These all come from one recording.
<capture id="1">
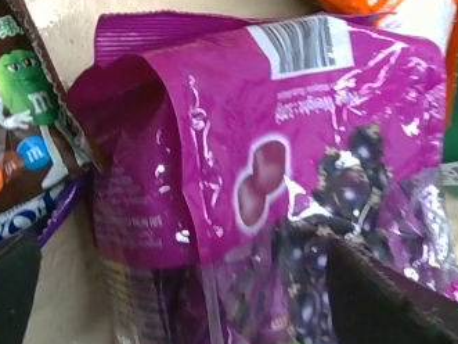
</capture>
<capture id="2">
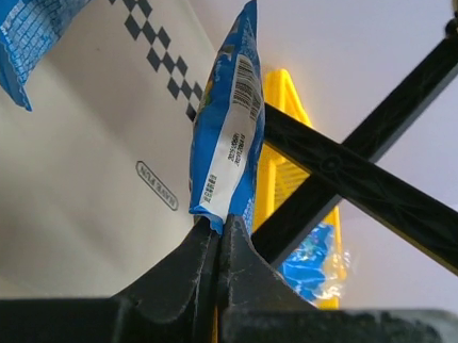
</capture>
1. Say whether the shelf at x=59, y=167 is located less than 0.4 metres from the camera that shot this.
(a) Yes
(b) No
a
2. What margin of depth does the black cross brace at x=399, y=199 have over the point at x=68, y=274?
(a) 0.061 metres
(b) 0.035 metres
a
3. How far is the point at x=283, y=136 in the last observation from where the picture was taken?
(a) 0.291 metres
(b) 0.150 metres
a
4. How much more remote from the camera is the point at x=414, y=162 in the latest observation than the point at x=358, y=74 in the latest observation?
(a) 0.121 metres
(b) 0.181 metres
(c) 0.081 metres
a
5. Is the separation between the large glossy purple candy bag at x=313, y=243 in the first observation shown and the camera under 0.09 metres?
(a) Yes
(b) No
b
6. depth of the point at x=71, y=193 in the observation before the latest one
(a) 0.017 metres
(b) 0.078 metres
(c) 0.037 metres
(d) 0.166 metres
d
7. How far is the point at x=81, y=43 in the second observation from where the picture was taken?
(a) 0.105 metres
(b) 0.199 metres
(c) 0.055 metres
b
